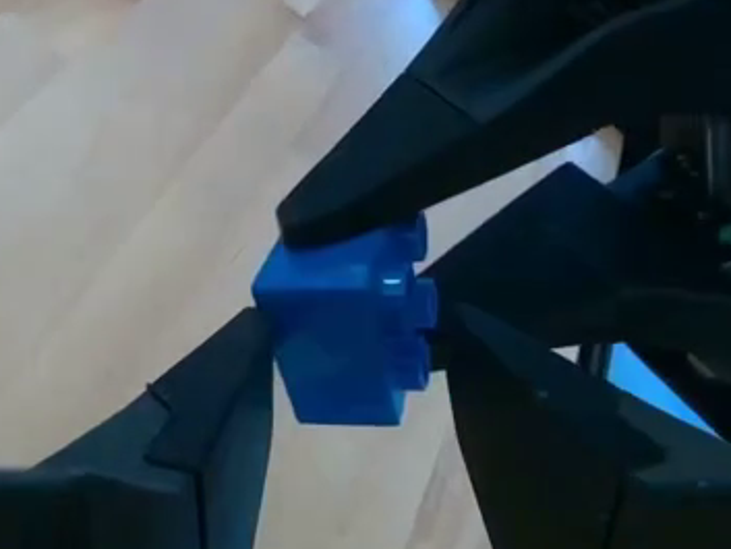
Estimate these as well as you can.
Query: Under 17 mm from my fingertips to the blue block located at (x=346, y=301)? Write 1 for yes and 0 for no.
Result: 1
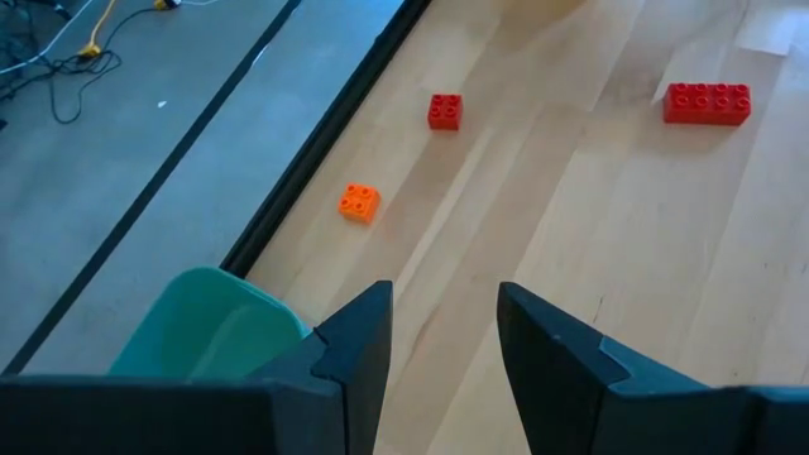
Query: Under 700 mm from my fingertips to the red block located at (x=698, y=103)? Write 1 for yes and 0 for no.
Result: 1
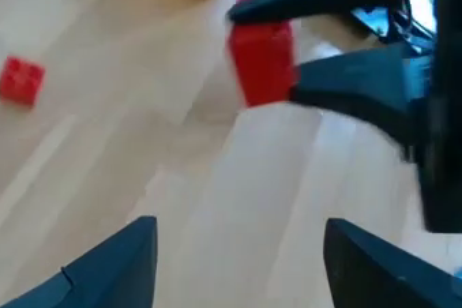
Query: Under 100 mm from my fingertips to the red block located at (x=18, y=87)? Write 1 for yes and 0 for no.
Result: 0
